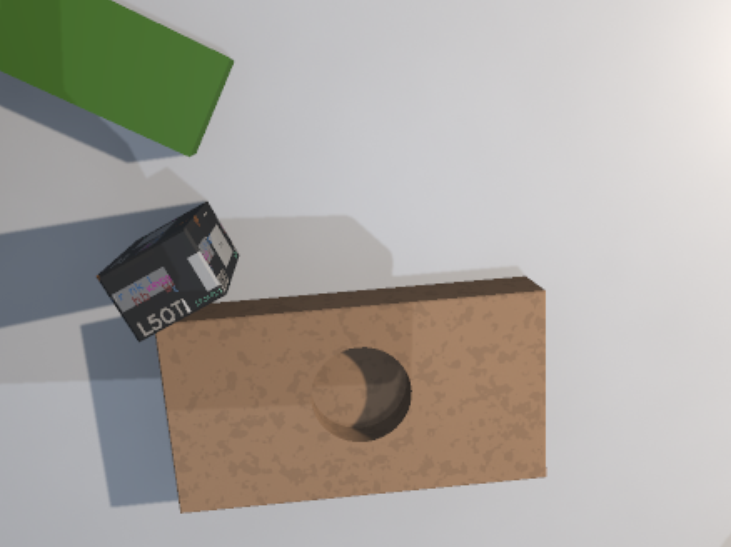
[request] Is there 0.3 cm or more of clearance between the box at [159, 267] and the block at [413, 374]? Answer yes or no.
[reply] yes
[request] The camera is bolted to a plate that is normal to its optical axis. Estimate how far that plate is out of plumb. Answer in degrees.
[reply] roughly 77°
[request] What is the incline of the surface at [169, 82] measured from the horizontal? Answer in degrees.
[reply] roughly 0°
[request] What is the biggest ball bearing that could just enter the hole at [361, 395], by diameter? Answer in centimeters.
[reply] roughly 3.4 cm
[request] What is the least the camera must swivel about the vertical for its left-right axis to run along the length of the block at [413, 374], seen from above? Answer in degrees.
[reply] roughly 4°
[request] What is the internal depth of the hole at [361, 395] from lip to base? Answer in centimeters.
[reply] roughly 1.2 cm
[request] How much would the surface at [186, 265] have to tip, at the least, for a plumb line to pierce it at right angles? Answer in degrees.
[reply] roughly 0°
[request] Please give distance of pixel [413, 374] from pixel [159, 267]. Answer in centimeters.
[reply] roughly 9.6 cm
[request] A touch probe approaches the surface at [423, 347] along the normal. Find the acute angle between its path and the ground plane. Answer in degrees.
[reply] roughly 90°
